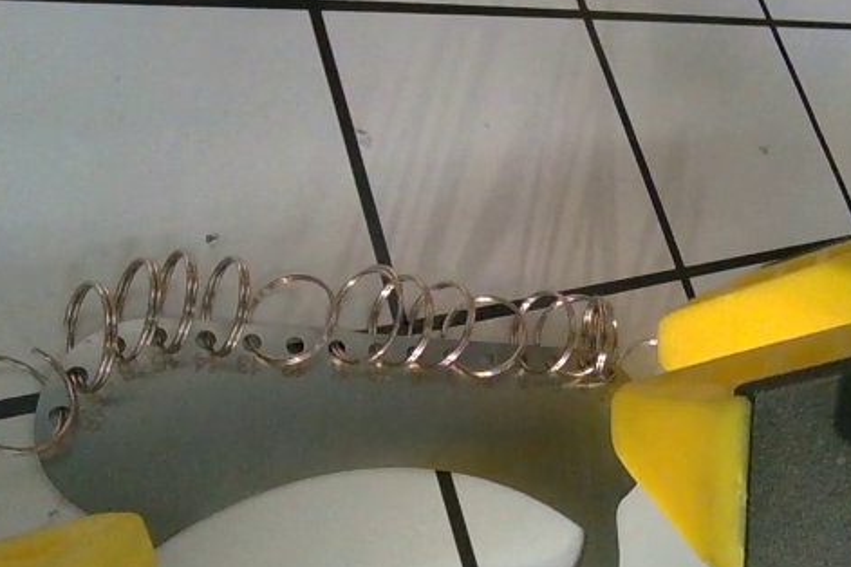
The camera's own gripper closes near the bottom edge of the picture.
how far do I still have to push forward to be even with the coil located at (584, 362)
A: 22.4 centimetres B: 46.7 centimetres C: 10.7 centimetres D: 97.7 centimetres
C
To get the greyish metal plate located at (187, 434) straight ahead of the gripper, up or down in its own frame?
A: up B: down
B
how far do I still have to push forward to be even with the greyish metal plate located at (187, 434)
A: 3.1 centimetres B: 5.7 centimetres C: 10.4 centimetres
B
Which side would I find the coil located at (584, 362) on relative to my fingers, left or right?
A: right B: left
A
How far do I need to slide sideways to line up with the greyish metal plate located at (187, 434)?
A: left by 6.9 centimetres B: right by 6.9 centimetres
A
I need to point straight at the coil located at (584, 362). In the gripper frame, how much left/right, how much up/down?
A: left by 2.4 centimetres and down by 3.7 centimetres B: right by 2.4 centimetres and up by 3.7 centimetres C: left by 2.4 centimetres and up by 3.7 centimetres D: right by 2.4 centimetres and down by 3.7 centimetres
D
